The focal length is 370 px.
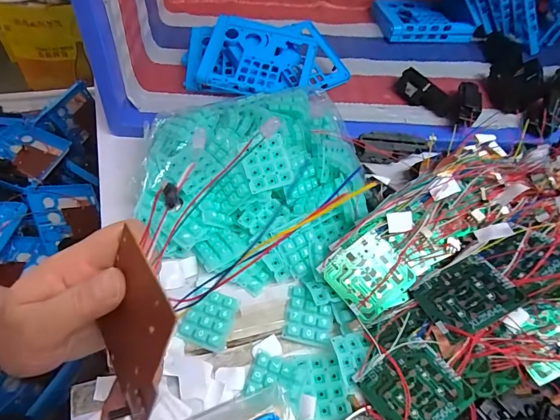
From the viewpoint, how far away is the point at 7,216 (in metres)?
0.645

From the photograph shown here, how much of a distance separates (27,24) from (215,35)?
1075 mm

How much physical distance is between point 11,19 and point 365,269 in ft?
4.851

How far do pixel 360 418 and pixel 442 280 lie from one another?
0.496ft

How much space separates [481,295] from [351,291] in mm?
114

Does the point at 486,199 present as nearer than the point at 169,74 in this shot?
Yes

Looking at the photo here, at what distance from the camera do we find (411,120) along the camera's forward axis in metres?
0.585

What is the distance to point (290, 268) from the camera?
40.3 cm

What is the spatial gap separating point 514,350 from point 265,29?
0.515 meters

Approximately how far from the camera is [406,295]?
384 mm

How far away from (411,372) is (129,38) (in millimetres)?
527

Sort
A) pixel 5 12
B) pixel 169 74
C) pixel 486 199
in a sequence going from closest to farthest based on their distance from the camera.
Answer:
pixel 486 199 < pixel 169 74 < pixel 5 12

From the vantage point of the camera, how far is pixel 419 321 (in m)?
0.366

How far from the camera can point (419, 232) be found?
0.393 metres

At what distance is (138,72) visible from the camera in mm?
532

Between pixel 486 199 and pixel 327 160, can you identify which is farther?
pixel 327 160

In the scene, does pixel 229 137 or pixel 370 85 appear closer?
pixel 229 137

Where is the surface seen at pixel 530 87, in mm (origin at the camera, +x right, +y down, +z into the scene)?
(408, -200, 636)

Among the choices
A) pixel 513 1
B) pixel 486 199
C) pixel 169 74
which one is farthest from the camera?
pixel 513 1

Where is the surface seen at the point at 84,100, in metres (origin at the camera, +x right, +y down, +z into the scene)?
(-0.509, -0.284, 0.924)

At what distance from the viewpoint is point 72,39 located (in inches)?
50.61

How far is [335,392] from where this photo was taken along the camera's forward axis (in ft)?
1.154

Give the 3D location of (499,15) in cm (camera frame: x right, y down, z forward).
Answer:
(39.8, -35.4, 70.4)
